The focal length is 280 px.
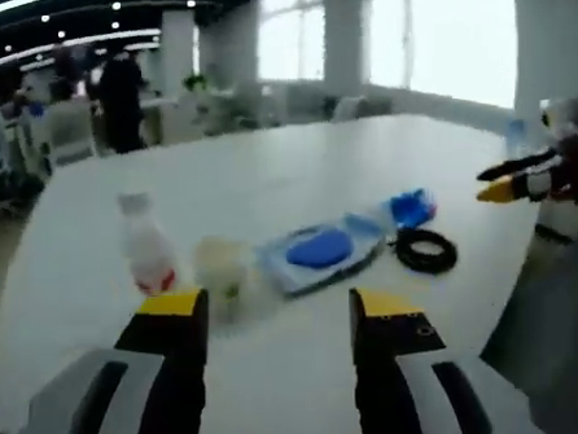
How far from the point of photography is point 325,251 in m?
0.427

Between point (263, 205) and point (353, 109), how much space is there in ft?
4.369

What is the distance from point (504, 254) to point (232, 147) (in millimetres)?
953

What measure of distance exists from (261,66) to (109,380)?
16.337ft

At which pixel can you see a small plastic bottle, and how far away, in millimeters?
[145,244], 245 millimeters

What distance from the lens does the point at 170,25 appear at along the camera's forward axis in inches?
166.27

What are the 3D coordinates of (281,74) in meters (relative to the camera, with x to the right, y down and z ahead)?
(-0.098, -2.217, 3.895)

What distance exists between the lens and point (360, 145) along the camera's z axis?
1034mm

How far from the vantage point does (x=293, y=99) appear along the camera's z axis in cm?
266.6

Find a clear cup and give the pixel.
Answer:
(222,266)

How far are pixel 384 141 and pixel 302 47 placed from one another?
3.062 meters

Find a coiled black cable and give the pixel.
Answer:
(425, 250)

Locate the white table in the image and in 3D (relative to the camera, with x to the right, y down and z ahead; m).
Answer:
(331,169), at (0.125, -0.140, 0.801)

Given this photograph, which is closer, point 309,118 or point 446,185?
point 446,185

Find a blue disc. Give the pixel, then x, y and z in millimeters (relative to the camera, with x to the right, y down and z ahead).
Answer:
(315, 249), at (42, 52, 435)

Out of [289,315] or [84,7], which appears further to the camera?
[84,7]

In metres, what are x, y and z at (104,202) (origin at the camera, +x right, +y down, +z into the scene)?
(-0.464, -0.020, 0.583)

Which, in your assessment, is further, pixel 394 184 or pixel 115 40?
pixel 115 40

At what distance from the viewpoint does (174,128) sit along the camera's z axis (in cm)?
289.7

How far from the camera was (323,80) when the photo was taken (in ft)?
10.730

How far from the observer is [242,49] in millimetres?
4521

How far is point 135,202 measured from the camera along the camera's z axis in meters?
0.231

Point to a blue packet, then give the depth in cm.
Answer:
(411,207), 54.1 cm
